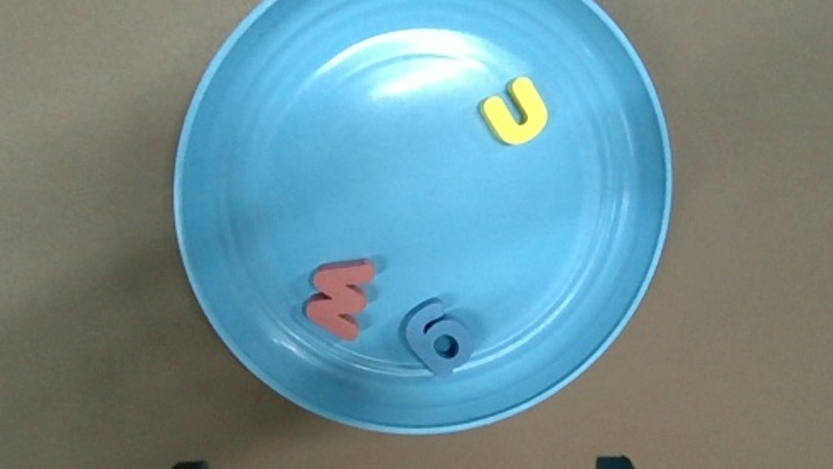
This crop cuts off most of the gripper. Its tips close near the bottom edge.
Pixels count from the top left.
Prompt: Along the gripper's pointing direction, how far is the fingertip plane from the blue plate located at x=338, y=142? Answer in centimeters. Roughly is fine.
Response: About 11cm.

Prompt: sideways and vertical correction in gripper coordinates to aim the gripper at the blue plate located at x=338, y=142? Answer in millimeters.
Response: Left 33mm, then up 83mm.

